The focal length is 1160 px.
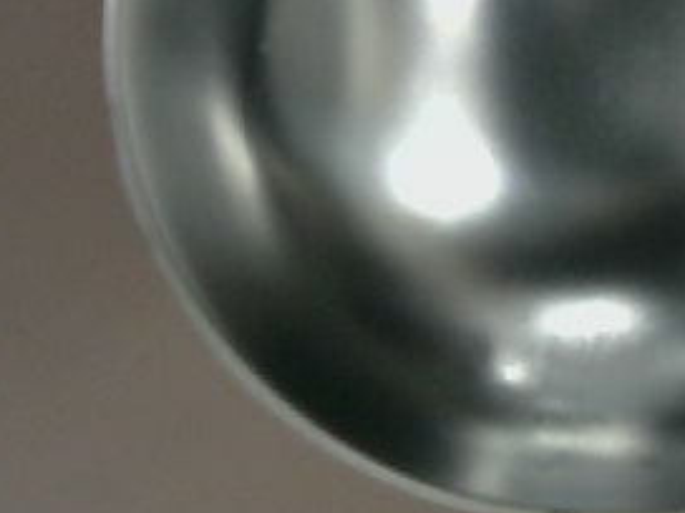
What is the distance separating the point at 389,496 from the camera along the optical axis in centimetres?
34.3

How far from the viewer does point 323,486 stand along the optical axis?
34.8 cm

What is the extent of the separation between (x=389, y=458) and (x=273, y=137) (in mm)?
35

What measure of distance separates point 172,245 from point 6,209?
26.7 cm

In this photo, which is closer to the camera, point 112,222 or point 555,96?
point 555,96

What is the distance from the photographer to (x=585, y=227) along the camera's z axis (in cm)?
11.5

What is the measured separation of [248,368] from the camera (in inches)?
4.56

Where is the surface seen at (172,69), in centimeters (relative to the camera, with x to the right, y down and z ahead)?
(-1.7, -1.9, 12.3)

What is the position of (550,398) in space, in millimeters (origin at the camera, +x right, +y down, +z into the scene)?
(20, 14, 114)

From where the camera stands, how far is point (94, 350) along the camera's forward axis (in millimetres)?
364

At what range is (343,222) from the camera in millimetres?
119

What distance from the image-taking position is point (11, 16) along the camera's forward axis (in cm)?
37.4

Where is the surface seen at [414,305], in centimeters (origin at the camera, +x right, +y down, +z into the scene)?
(0.7, 0.5, 11.6)

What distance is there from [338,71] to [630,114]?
1.21 inches

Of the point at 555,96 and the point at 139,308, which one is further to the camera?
the point at 139,308

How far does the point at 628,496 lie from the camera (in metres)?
0.104

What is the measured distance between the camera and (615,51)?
0.119 m

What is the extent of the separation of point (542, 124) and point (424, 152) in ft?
0.041

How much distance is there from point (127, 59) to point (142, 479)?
0.256 meters

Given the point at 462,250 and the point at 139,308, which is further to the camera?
the point at 139,308

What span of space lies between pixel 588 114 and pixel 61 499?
0.284 m
